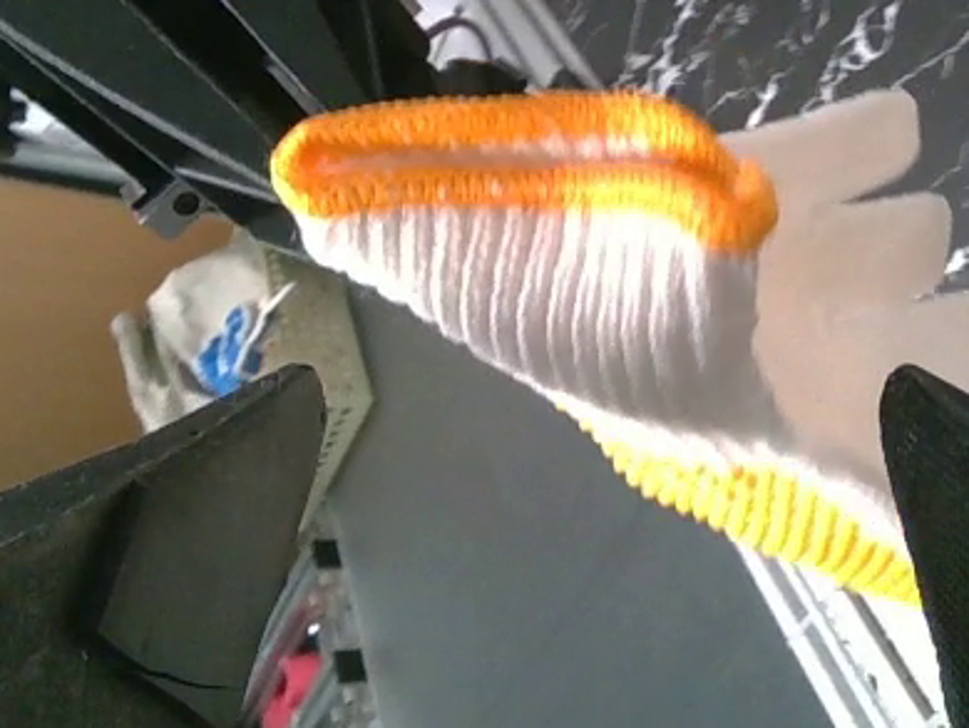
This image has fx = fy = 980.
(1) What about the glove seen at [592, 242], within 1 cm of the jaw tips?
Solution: no
